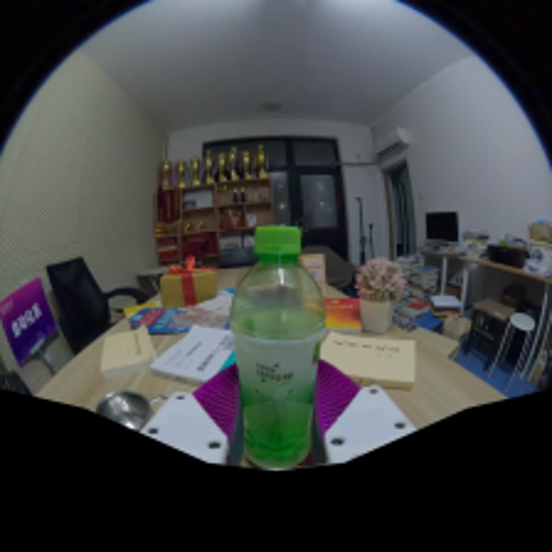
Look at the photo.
**Question:** whats closer to the camera the yellow gift box near 188,284 or the spot near 370,361
Answer in JSON.
**Answer:** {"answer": "spot near 370,361"}

**Question:** Range to the point at 358,358? Report lengths in cm. A rough figure will do. Answer in JSON.
**Answer:** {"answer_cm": 27}

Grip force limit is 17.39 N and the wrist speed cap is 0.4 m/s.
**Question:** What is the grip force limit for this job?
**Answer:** 17.39 N

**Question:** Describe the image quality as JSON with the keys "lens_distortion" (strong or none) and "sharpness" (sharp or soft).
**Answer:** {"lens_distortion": "strong", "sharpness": "soft"}

**Question:** Find the depth of the wooden table near 425,378. Report lengths in cm. A rough figure will do. Answer in JSON.
**Answer:** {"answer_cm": 20}

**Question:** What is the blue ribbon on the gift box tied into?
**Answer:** The ribbon is red, tied in a bow.

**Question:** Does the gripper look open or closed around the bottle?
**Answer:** It looks partly open, with its jaws on either side of the green bottle.

